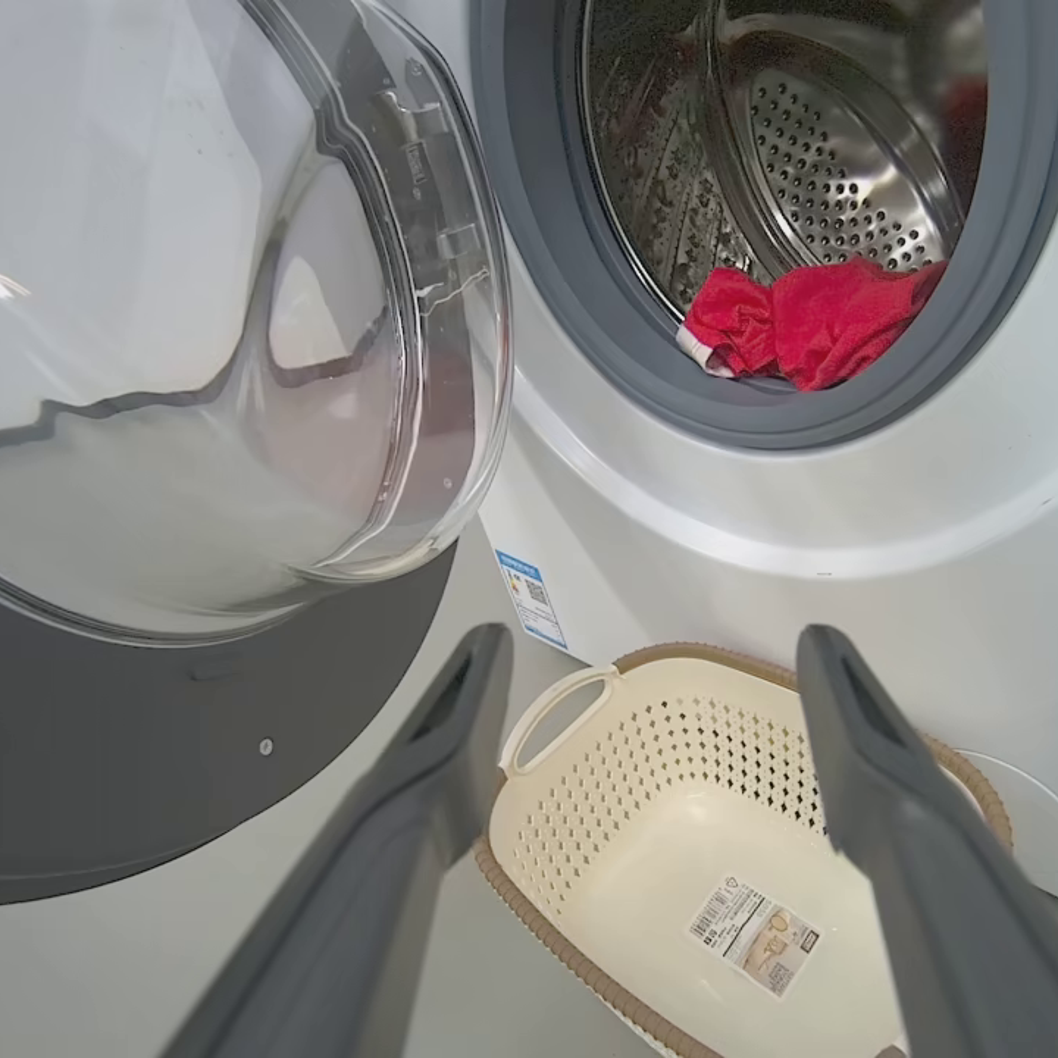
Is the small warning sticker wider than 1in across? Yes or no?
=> Yes.
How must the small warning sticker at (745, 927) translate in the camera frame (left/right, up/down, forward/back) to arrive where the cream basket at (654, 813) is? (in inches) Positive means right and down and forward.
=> -2.5, -2.2, 3.5
